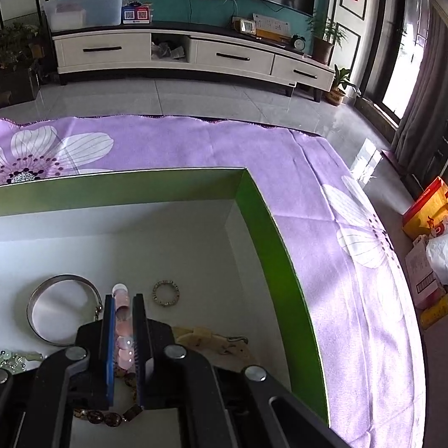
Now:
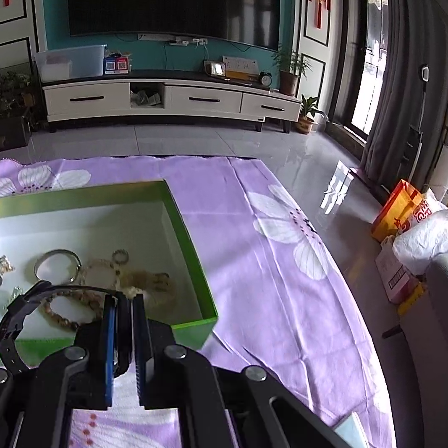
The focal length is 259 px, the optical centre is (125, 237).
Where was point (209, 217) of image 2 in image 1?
[287, 222]
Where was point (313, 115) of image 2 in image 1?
[344, 87]
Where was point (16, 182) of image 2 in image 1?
[8, 151]
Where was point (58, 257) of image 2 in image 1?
[67, 287]
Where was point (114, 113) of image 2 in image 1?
[133, 65]
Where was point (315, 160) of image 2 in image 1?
[343, 134]
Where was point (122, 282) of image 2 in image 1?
hidden
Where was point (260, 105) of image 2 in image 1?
[292, 69]
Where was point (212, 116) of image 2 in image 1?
[241, 75]
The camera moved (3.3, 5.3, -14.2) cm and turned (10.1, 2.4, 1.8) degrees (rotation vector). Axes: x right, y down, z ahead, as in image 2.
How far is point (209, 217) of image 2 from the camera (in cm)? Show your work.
In image 1: (287, 222)
Lens distortion: too large to triangulate
Depth ~ 39.0 cm
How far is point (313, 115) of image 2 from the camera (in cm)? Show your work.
In image 1: (344, 87)
Lens distortion: too large to triangulate
Depth ~ 180.1 cm
